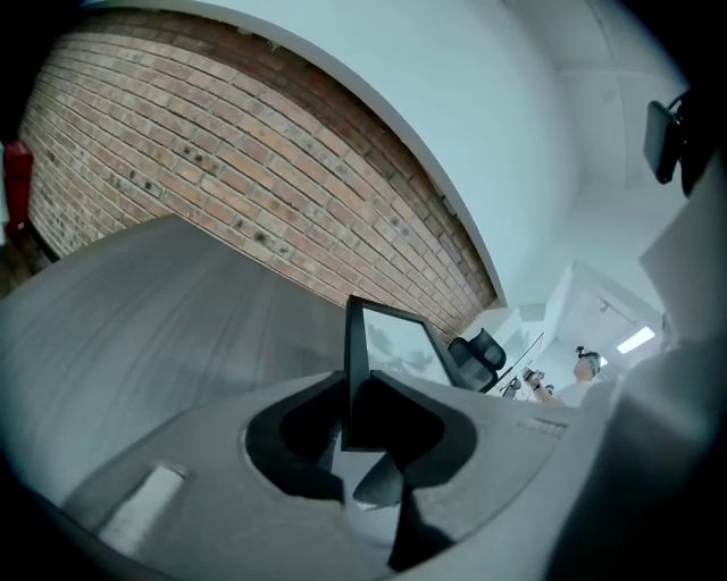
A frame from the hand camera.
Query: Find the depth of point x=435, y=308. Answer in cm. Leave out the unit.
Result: 103.3
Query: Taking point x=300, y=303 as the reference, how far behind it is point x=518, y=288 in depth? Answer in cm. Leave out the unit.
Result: 42.8
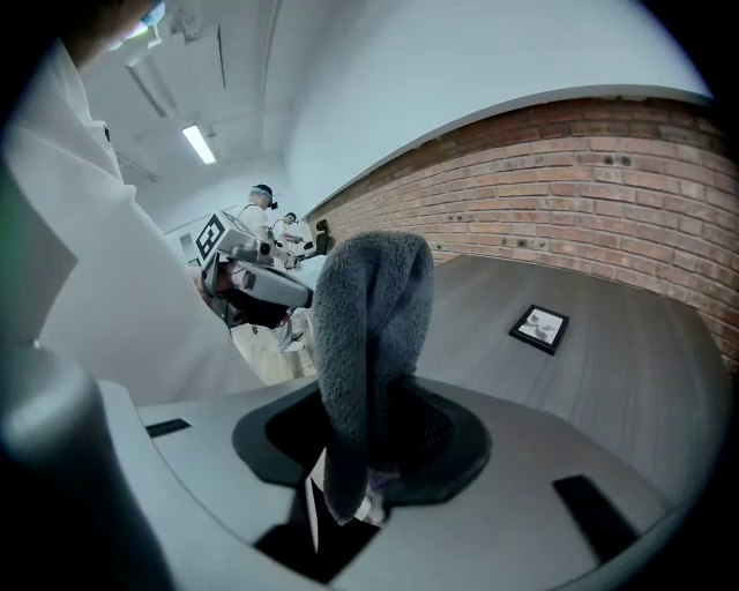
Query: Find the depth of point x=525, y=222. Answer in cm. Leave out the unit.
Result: 61.3
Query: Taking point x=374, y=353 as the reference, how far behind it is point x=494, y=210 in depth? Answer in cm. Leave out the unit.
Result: 64.1
